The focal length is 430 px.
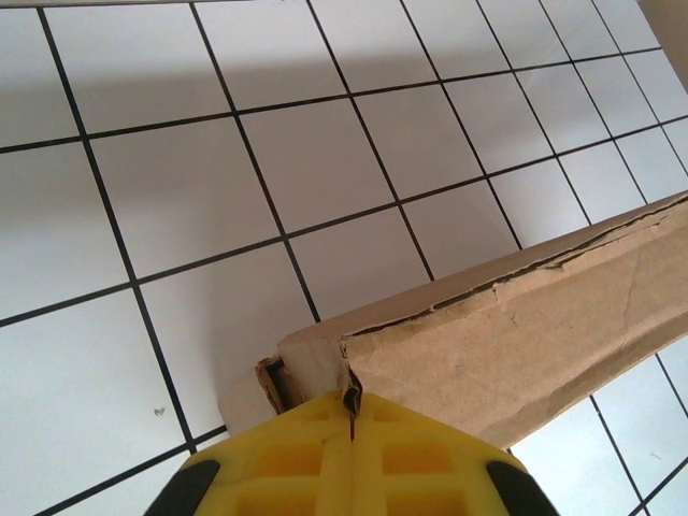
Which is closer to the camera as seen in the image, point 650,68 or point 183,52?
point 183,52

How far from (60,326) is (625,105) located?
595 millimetres

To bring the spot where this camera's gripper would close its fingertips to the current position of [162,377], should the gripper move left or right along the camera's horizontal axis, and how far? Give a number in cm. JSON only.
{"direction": "left", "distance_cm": 10.5}

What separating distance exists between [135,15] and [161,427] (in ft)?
0.924

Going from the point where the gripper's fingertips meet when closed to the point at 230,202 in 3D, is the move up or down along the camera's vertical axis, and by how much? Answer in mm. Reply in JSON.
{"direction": "up", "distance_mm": 74}

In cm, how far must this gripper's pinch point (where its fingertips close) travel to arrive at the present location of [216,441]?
18.4

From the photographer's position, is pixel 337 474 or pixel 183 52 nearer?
pixel 337 474

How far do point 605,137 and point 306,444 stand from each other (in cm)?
51.8

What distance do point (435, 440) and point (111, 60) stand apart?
323mm

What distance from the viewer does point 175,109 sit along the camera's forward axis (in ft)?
0.964

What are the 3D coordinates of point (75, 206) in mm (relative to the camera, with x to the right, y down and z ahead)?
(-160, -32, 254)

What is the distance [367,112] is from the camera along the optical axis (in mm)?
353

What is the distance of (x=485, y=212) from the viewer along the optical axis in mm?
370

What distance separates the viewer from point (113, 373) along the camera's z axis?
9.35 inches

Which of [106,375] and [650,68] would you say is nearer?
[106,375]

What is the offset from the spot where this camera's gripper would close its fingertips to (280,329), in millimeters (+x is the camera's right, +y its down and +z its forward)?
(-42, 11, 184)

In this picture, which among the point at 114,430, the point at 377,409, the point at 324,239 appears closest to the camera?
the point at 377,409

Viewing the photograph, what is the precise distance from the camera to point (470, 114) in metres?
0.397

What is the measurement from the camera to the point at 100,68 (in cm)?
28.3

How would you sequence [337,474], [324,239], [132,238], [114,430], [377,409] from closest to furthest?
[337,474] < [377,409] < [114,430] < [132,238] < [324,239]

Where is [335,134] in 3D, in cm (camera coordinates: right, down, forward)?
(-0.5, -9.9, 33.6)

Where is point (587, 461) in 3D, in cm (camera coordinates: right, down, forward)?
(19.5, 16.0, 33.5)

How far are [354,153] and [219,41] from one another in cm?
13.2

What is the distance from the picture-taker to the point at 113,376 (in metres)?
0.237

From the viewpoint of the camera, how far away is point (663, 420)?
1.235 feet

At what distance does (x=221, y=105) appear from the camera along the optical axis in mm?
307

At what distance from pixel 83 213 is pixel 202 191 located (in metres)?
0.072
